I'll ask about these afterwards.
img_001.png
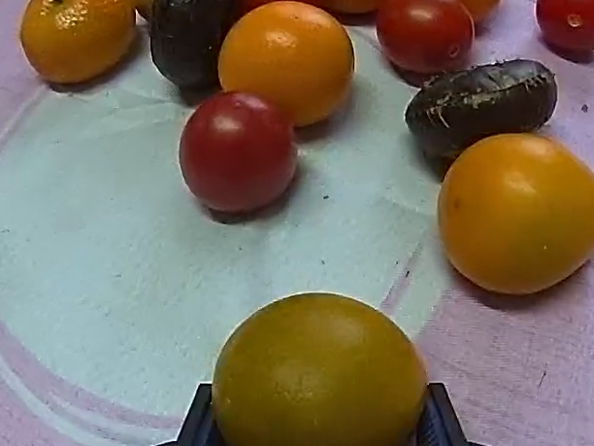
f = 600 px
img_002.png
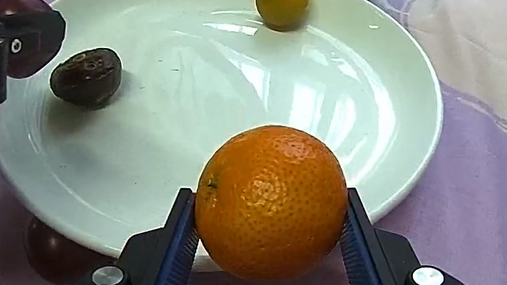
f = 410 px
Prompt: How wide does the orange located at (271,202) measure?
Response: That'd be about 40 millimetres.

